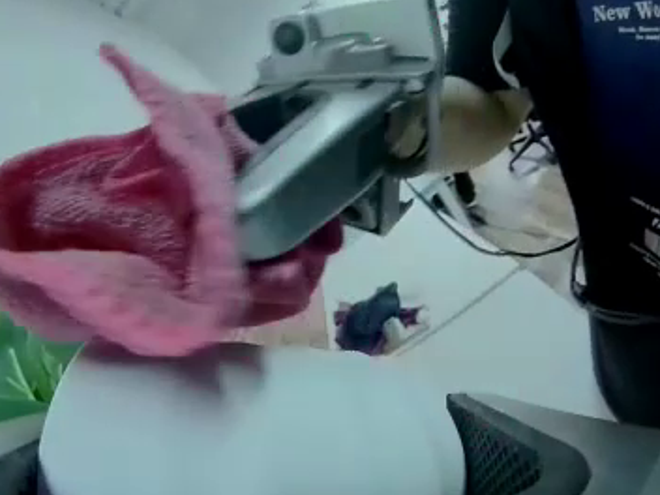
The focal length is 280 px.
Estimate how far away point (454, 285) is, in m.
0.735
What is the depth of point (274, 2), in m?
2.530
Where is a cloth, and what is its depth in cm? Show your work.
Pixel: (360, 321)
Endpoints: (336, 342), (405, 308)
Apparent span = sqrt((405 - 336)^2 + (342 - 308)^2) = 77 px
Actual span: about 23.0 cm
Depth = focal length * actual span / apparent span = 280 * 23.0 / 77 = 83.6 cm
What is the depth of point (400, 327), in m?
0.752
